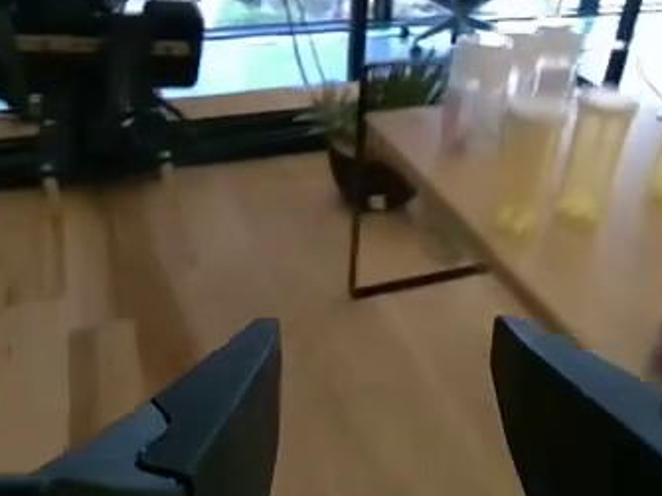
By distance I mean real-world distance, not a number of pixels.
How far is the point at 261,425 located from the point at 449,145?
308 mm

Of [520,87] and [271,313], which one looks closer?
[520,87]

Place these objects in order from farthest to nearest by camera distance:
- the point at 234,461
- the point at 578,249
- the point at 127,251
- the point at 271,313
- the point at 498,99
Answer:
1. the point at 127,251
2. the point at 271,313
3. the point at 498,99
4. the point at 578,249
5. the point at 234,461

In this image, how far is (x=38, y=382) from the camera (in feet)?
1.335

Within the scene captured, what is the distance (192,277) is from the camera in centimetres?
50.4

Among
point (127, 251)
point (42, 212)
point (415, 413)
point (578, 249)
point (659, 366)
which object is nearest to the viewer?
point (659, 366)

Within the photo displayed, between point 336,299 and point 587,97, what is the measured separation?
0.836 feet

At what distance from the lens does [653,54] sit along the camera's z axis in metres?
3.572

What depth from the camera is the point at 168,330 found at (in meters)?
0.451

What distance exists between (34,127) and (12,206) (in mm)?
147

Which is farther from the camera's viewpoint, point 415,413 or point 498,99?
point 415,413

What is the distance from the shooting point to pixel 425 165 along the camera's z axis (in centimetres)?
35.9

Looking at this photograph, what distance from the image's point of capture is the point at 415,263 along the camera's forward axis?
0.530m

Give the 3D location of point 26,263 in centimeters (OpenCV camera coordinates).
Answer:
(-24.0, 1.2, 50.6)

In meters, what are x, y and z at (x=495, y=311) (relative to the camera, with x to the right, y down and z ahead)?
(0.124, 0.048, 0.486)

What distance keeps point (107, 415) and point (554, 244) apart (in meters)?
0.275

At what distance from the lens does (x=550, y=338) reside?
9.7cm

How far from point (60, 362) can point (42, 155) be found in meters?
0.255

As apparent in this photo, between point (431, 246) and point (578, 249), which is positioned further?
point (431, 246)

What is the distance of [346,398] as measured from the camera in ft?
1.341

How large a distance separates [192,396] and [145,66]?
40.8 cm

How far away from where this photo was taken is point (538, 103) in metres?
0.277

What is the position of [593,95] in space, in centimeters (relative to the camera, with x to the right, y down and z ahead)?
(11.9, -6.9, 28.8)
